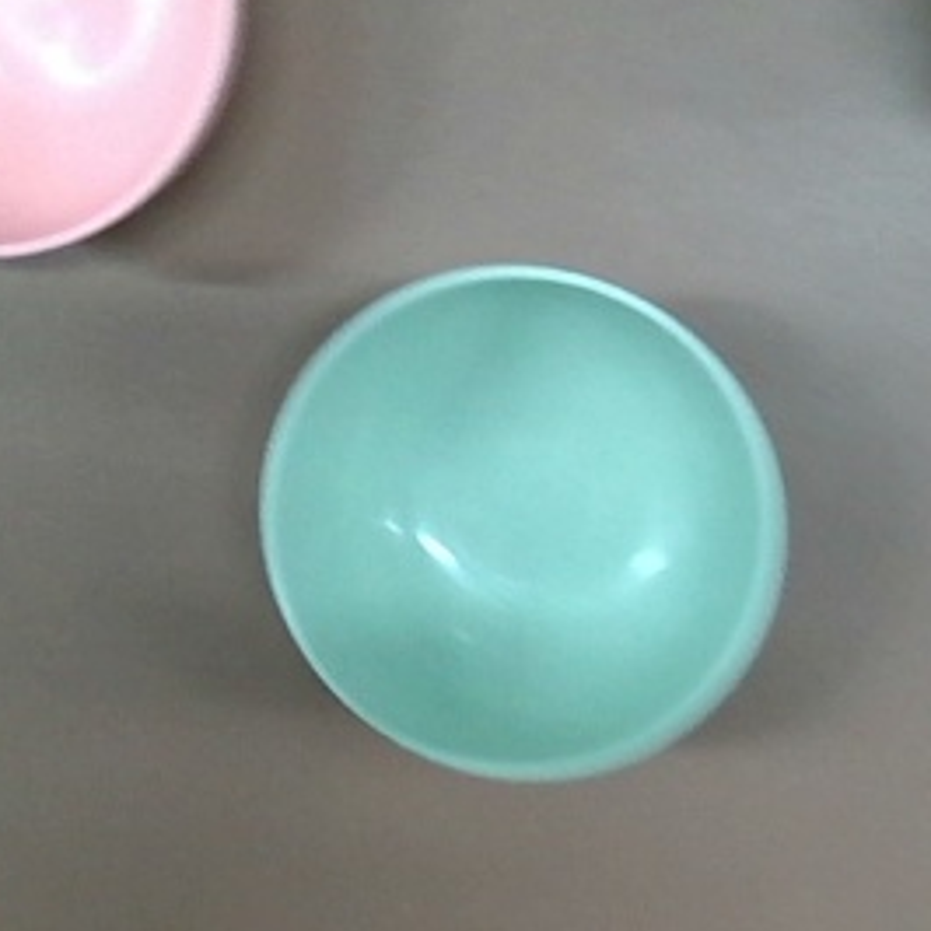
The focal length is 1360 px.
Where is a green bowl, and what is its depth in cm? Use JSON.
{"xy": [526, 498], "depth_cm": 40.3}
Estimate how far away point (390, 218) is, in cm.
39.1
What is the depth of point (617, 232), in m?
0.388
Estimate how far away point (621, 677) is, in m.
0.398
